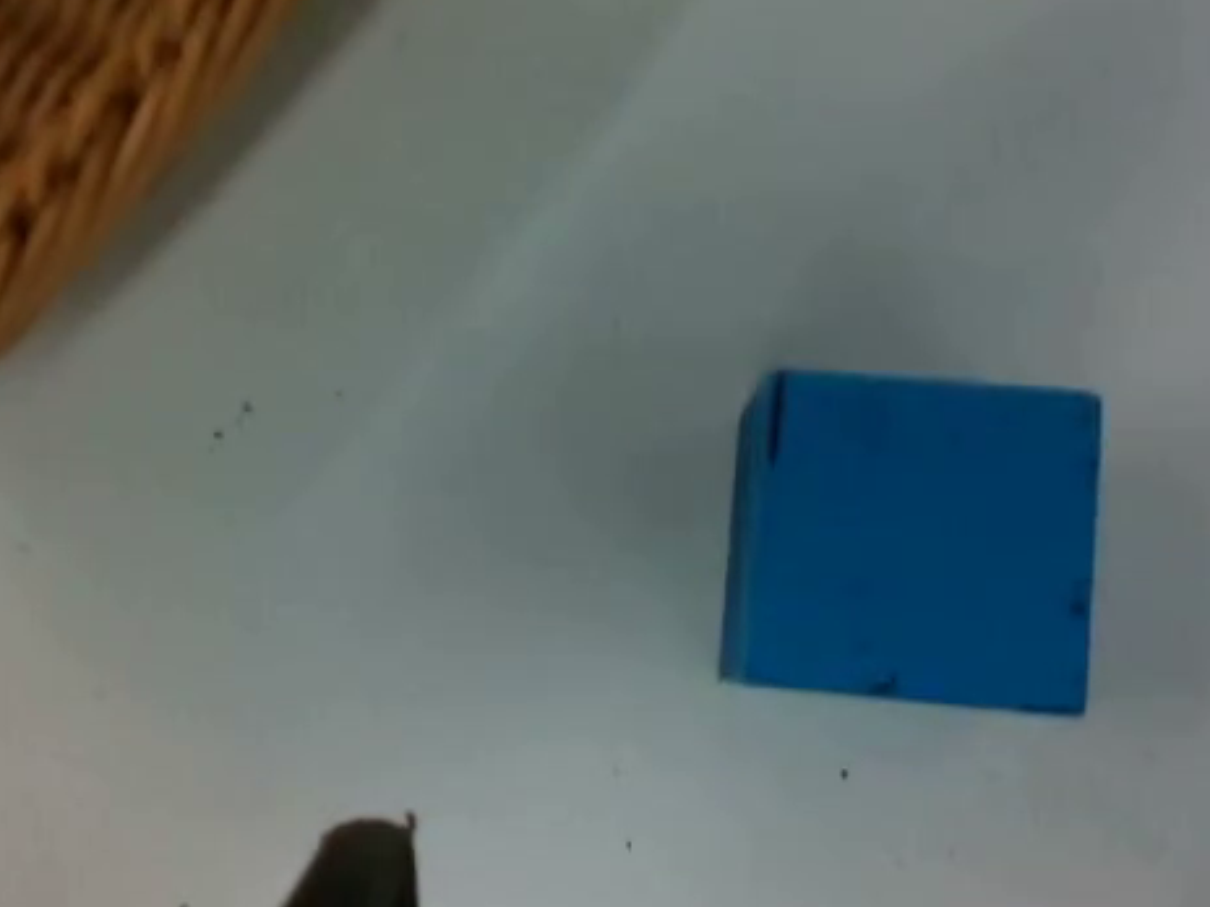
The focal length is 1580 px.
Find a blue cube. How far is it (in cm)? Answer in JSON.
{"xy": [911, 543], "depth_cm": 23.8}
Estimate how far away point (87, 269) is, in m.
0.30
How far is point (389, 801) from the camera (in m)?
0.29
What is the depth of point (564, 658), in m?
0.29
